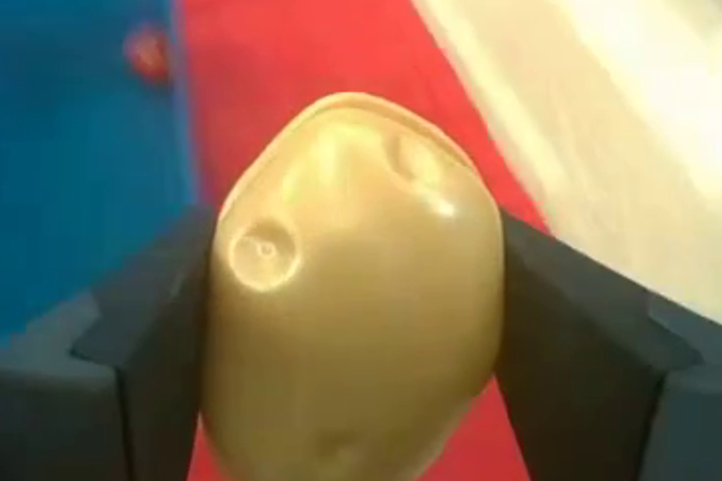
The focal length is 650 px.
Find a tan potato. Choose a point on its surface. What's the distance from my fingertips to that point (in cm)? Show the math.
Where the fingertips would meet: pixel (342, 258), depth ≈ 10.9 cm
Tan potato: pixel (347, 319), depth ≈ 8.2 cm
Ahead = object depth - fingertip depth = 8.2 - 10.9 = -2.7 cm
Right of the fingertips ≈ -0.2 cm
Down from the fingertips ≈ 0.3 cm
Total distance = √(ahead² + right² + down²) = √((-2.7)² + (-0.2)² + 0.3²) = 2.7 cm
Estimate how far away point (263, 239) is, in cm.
8.8
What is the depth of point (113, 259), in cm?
27.8
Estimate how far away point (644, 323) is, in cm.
6.8
